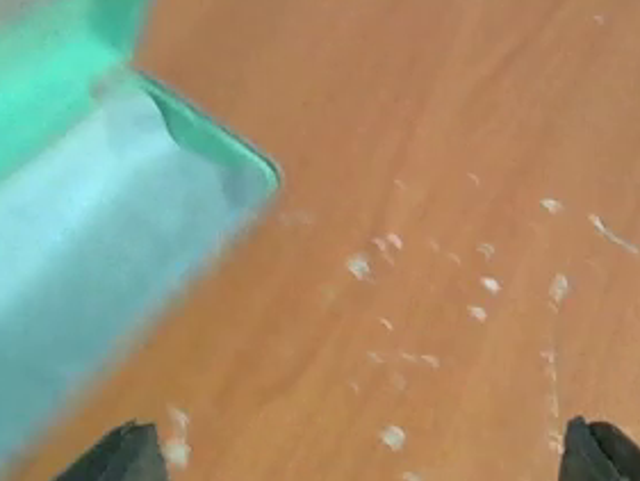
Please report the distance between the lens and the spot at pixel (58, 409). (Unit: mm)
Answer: 220
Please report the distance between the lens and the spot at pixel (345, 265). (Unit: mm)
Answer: 283
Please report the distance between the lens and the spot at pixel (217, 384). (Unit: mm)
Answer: 252
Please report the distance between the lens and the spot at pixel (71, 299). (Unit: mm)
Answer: 245
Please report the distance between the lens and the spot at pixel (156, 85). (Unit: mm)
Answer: 281
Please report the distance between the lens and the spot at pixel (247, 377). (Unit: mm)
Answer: 255
